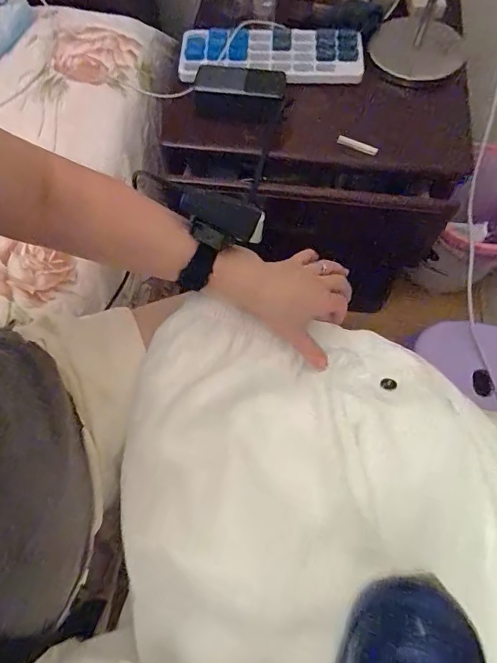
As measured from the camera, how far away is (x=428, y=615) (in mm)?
256

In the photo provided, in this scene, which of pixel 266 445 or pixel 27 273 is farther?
pixel 27 273

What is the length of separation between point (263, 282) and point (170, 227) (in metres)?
0.11

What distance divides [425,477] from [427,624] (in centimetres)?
20.8

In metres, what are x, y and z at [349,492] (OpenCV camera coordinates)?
(0.095, 0.153, 0.436)

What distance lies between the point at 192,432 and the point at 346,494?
159mm

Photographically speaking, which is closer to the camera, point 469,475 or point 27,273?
point 469,475

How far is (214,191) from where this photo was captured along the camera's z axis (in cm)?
68.7

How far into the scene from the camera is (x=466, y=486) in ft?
1.47

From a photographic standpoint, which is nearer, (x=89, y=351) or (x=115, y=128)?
(x=89, y=351)

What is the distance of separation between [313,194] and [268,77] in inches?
7.20

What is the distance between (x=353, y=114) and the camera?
0.67m

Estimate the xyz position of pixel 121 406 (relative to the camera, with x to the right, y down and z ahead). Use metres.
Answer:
(-0.127, 0.073, 0.438)

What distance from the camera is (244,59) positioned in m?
0.70

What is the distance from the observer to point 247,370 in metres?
0.45

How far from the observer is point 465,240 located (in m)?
0.88

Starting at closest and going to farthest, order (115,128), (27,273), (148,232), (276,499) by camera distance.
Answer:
1. (148,232)
2. (276,499)
3. (27,273)
4. (115,128)

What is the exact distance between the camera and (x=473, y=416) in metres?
0.49

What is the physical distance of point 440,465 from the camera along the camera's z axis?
1.493 ft

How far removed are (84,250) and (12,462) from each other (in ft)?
0.60

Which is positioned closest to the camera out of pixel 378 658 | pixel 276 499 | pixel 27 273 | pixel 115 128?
pixel 378 658

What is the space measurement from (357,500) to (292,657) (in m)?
0.14

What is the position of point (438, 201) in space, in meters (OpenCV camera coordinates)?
(0.267, -0.185, 0.633)
